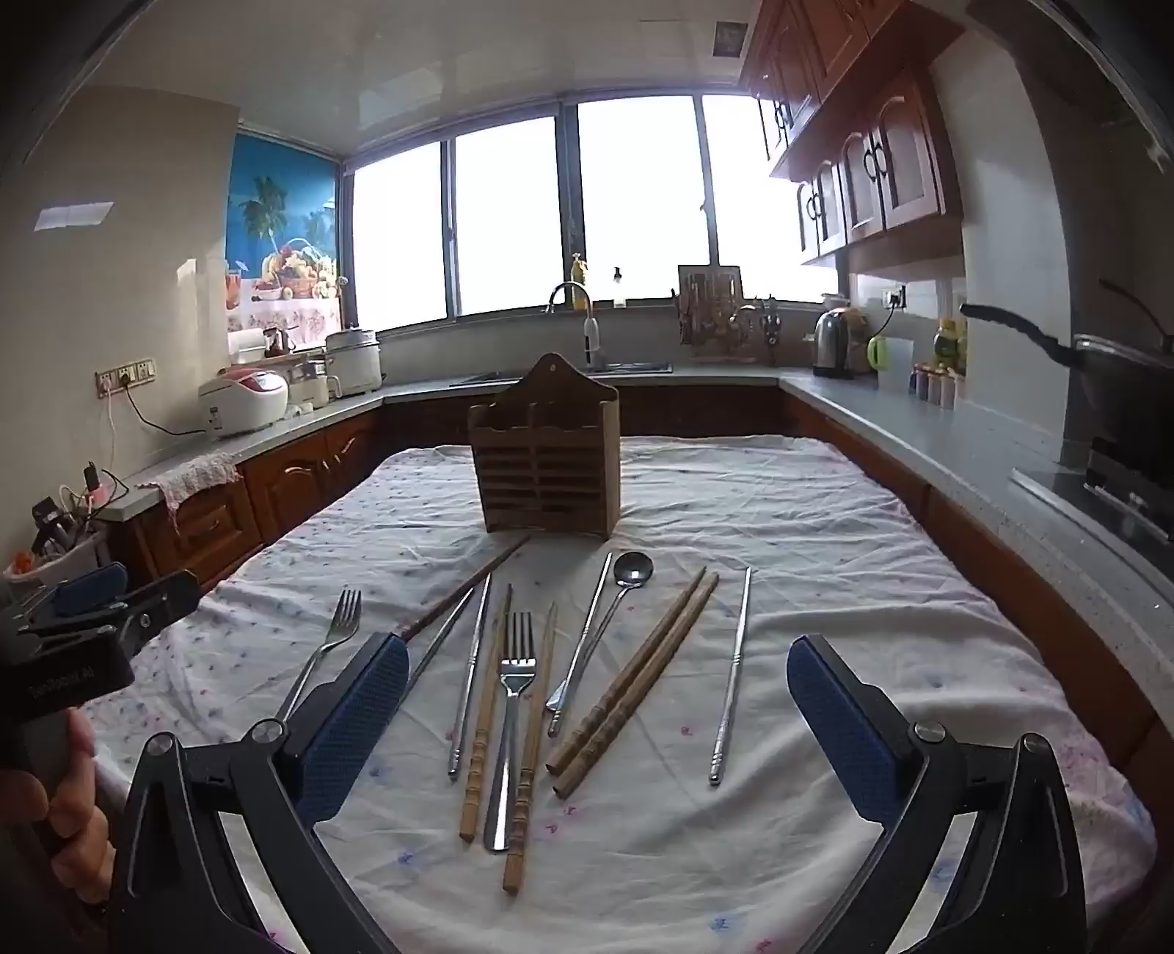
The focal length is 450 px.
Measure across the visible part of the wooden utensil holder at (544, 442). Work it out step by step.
True size ≈ 19.2 cm
Edge pixels: (544, 355), (544, 529)
Size in pixels = 529 - 355 = 174 px
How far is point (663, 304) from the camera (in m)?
1.894
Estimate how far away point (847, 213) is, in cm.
108.6
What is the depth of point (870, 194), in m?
0.918
